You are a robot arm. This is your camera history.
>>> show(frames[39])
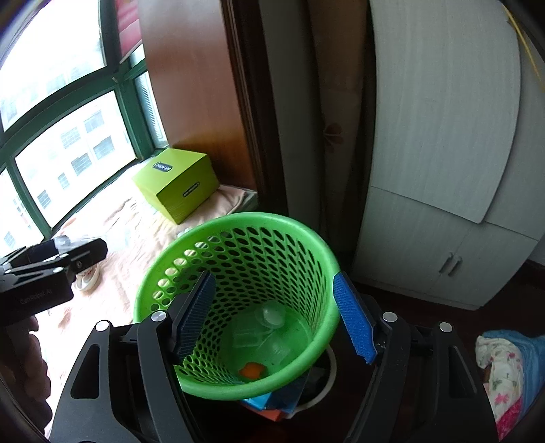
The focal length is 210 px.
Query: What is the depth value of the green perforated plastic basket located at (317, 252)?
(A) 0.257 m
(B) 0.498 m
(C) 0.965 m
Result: (A) 0.257 m
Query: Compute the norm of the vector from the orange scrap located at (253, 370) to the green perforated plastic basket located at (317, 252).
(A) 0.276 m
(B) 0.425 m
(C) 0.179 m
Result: (A) 0.276 m
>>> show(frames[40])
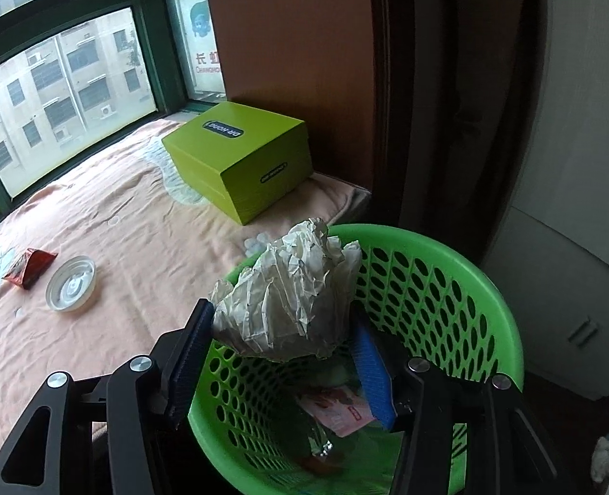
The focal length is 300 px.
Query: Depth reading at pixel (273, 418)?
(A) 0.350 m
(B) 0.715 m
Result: (A) 0.350 m
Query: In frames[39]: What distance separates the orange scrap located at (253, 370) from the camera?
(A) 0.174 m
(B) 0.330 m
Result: (B) 0.330 m
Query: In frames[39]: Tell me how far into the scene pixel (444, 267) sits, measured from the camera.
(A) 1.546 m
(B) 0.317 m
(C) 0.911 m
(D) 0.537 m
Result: (D) 0.537 m
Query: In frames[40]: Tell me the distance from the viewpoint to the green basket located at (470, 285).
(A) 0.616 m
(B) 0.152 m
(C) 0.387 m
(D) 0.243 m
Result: (D) 0.243 m
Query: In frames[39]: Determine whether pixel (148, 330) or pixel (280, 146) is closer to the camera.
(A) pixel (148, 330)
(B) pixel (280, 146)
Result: (A) pixel (148, 330)
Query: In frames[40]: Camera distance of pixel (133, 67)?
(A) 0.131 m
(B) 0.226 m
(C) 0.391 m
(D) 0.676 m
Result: (D) 0.676 m
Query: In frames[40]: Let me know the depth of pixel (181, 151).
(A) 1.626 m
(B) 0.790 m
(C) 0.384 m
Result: (C) 0.384 m
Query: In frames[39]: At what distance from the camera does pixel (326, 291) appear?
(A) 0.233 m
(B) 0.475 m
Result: (A) 0.233 m
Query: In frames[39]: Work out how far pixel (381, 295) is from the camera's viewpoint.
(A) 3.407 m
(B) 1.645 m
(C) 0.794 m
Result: (C) 0.794 m
